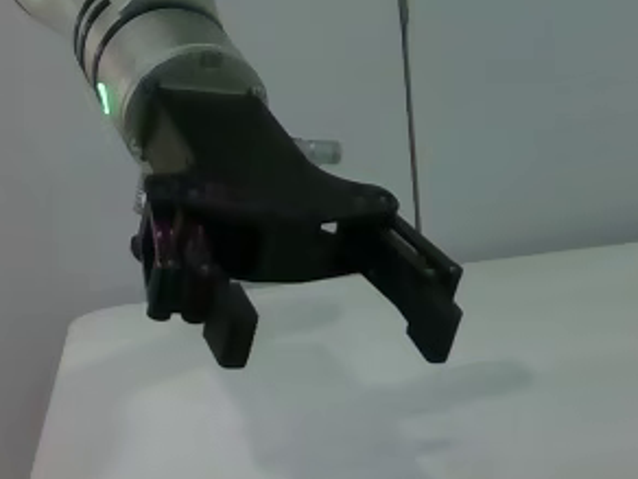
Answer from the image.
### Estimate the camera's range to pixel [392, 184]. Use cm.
88.8

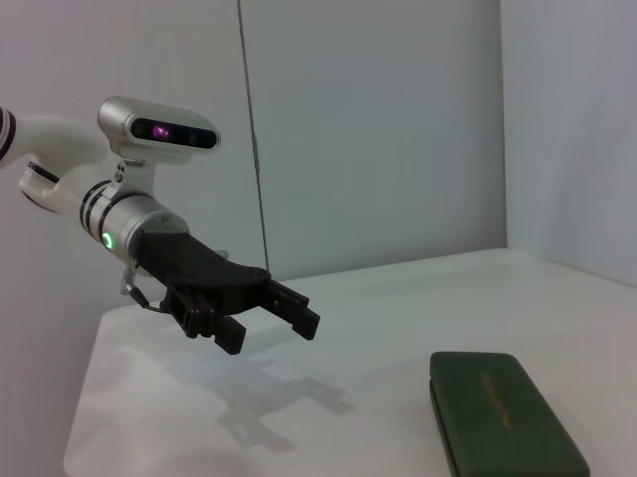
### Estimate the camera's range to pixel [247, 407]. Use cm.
51.5

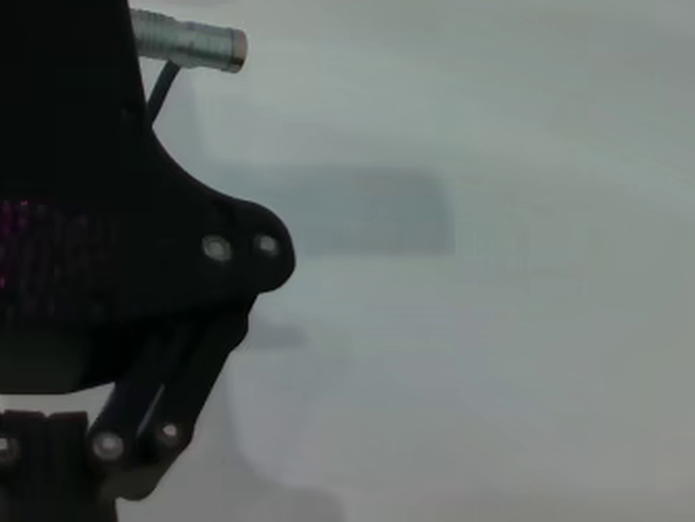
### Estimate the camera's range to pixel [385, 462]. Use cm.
38.3

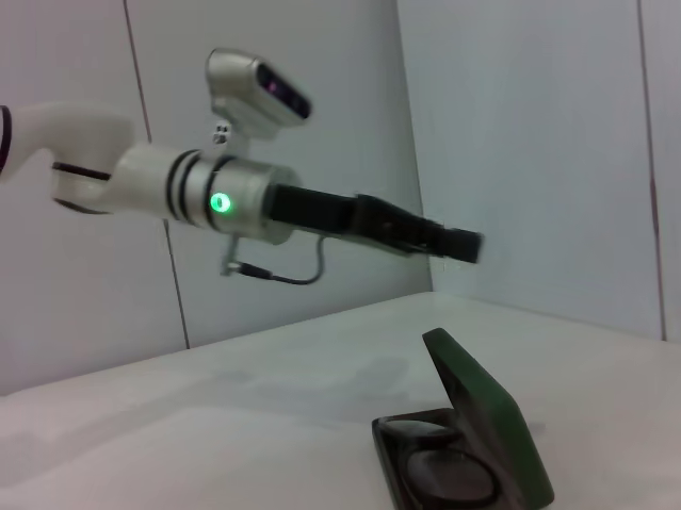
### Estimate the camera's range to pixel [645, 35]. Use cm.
58.1

